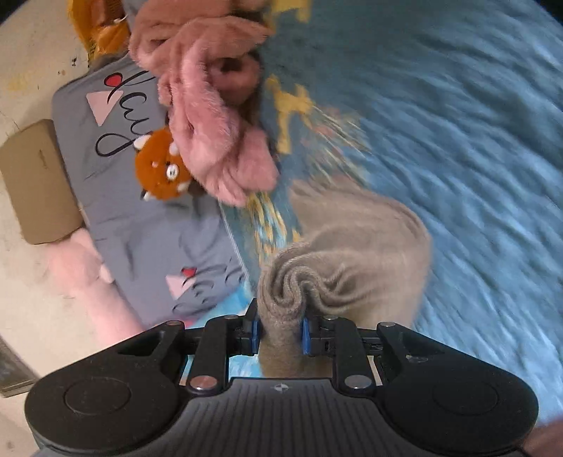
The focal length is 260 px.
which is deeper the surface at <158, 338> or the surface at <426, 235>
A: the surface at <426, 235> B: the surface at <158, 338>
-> A
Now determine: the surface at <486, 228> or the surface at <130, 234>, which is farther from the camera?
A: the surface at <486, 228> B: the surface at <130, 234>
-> B
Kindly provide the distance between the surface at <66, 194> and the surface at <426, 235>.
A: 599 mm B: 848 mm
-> B
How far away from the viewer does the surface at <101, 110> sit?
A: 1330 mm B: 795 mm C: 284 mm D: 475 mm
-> D
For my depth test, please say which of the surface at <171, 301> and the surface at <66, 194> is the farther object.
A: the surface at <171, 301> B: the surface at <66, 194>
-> A
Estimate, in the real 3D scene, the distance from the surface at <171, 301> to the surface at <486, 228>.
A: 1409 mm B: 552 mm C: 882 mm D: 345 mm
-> C
